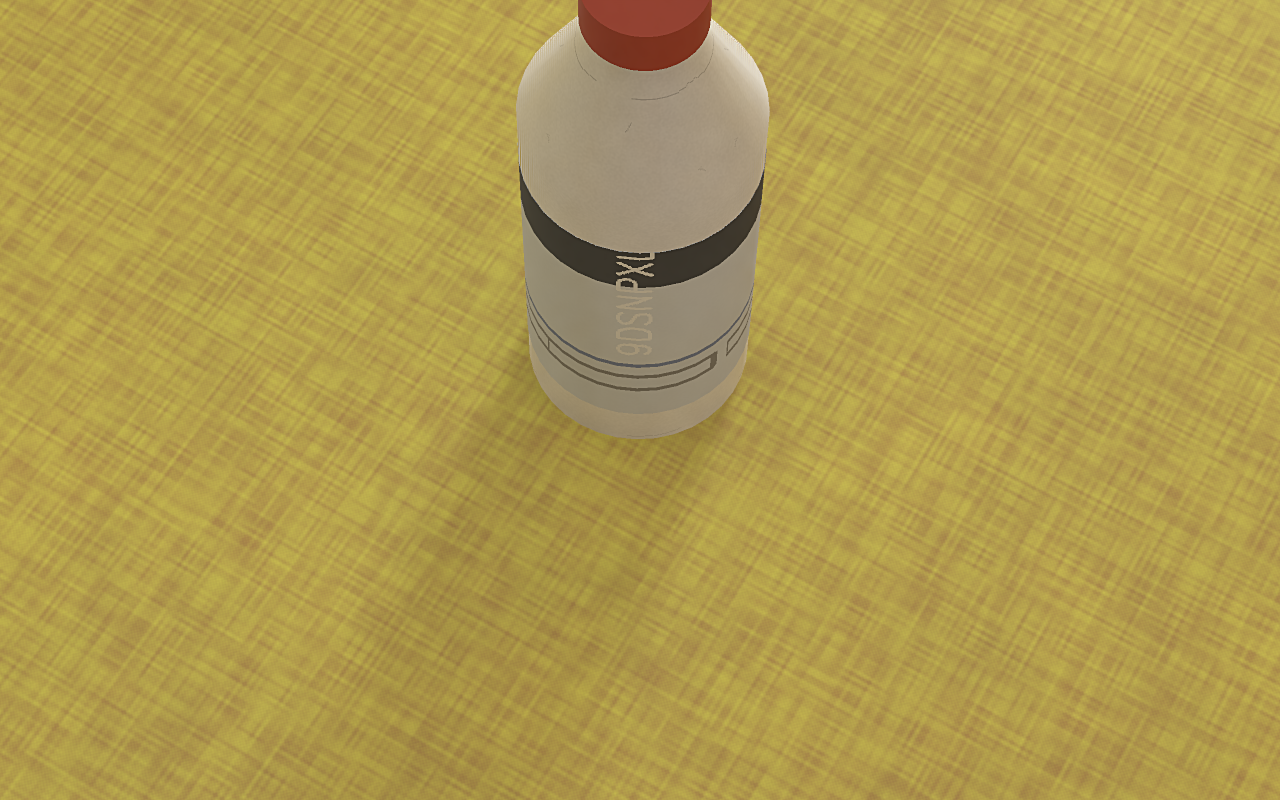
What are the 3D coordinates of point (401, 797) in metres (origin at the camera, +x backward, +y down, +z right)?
(-0.678, 0.100, -0.060)

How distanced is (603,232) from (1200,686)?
0.658 feet

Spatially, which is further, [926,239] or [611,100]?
[926,239]

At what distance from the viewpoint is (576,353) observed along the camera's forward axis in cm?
69.2

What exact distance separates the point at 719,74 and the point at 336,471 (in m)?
0.17

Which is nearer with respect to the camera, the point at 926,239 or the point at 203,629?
the point at 203,629

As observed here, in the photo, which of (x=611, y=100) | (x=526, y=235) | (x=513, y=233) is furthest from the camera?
(x=513, y=233)

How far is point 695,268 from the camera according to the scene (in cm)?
65.0

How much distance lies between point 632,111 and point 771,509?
0.486ft

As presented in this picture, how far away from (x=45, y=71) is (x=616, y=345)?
21.0cm

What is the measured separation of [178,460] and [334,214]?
0.09 meters

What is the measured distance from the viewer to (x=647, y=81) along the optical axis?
60.3 centimetres

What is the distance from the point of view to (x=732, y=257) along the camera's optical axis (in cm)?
65.9

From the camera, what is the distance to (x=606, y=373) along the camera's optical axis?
2.278 ft

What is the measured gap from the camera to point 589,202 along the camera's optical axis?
624 millimetres

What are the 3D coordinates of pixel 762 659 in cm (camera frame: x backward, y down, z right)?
(-69.6, 6.7, 3.2)

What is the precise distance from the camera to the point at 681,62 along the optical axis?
1.979 feet

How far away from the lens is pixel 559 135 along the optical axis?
62.1 centimetres

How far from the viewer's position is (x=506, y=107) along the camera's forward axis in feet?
2.54

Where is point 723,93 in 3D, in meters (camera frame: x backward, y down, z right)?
(-0.617, -0.071, 0.019)

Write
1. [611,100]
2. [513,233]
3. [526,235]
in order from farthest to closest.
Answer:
[513,233], [526,235], [611,100]

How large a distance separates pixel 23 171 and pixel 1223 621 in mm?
356
